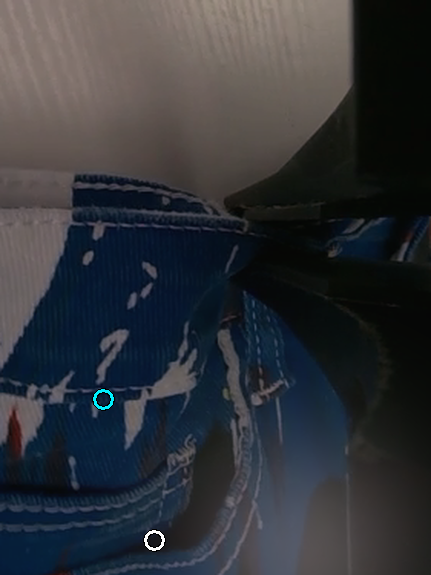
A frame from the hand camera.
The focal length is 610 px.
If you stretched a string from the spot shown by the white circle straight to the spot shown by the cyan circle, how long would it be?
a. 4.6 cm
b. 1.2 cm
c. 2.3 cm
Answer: a.
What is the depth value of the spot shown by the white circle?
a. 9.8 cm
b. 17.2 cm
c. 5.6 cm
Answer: b.
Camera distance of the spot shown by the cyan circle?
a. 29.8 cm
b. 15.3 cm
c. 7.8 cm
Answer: b.
